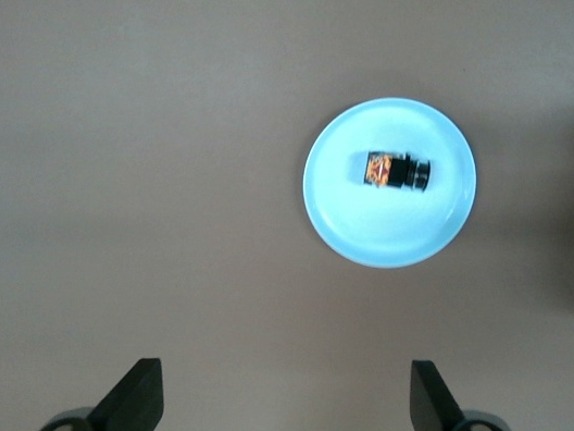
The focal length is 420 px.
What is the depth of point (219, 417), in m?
0.59
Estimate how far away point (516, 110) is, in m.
0.45
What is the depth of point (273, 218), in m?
0.50
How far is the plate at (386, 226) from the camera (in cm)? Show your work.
Actual size ≈ 18.6 cm
Opposite edges: (303, 182), (475, 182)
Apparent size = 475 - 303 = 172 px
Depth = focal length · actual size / apparent size = 420 · 18.6 / 172 = 45.4 cm
